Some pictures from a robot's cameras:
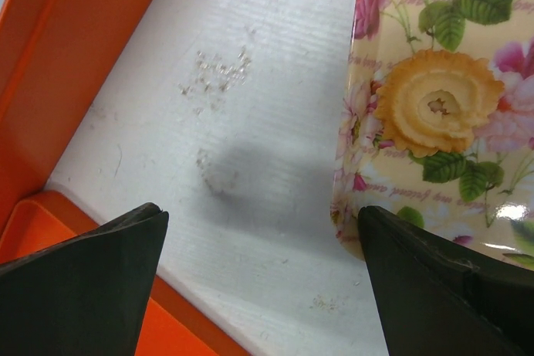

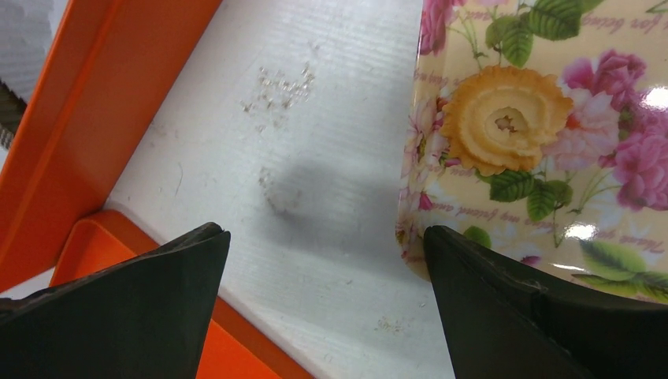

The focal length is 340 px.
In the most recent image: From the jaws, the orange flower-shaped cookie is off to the right as seen in the photo.
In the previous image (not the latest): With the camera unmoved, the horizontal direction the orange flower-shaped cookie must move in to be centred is left.
